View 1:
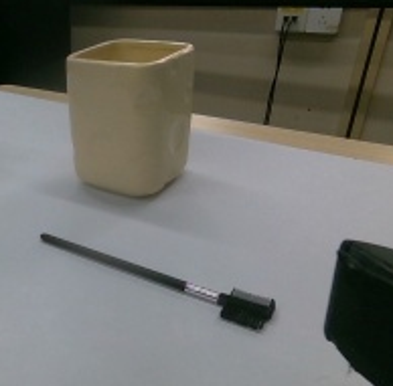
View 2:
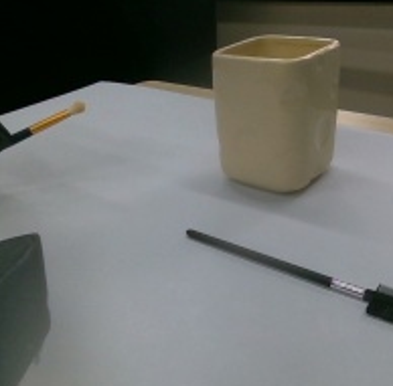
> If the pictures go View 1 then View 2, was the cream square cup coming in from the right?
no
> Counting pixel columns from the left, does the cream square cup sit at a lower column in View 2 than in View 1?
no
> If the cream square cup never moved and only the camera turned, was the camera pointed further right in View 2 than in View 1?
no
